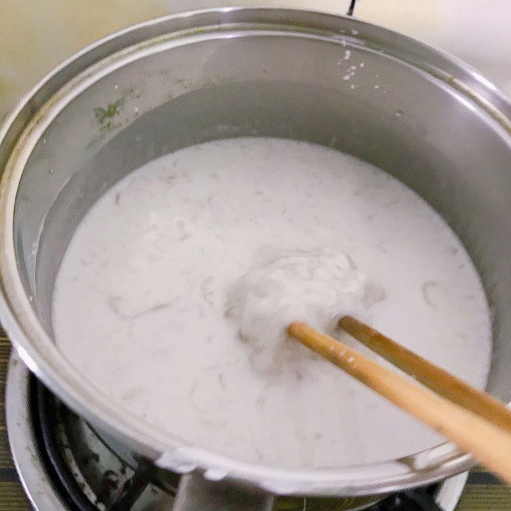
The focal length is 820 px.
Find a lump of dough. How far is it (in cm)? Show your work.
Location: (297, 298)
Edge pixels: (234, 320), (362, 274)
Size in pixels = √((362 - 234)² + (320 - 274)²) = 136 px
True size ≈ 5.8 cm
Depth = focal length × true size / size in pixels = 820 × 5.8 / 136 = 35.0 cm
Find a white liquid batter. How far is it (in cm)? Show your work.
Location: (197, 266)
Edge pixels: (59, 279), (487, 324)
Size in pixels = √((487 - 59)² + (324 - 279)²) = 430 px
True size ≈ 19.6 cm
Depth = focal length × true size / size in pixels = 820 × 19.6 / 430 = 37.4 cm
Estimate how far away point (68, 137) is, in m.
0.339
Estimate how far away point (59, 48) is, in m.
0.389
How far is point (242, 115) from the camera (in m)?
0.407
